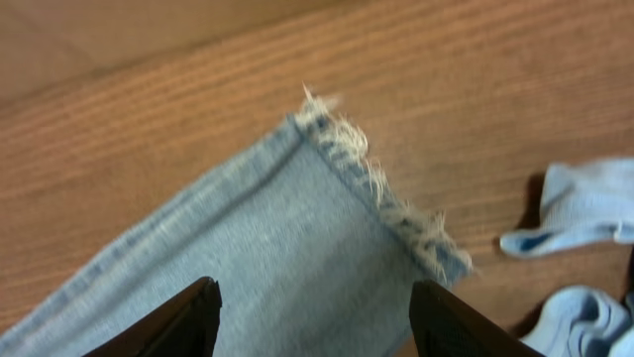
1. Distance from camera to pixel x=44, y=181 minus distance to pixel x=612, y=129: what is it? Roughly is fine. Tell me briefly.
Something like 54 mm.
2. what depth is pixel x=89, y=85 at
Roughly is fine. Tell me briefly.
228 mm, roughly.
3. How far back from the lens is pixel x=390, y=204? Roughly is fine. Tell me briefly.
Estimated at 175 mm.
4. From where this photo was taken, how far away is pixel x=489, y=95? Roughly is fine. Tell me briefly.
178 mm.
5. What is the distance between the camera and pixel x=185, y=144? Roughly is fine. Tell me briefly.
Maybe 205 mm.
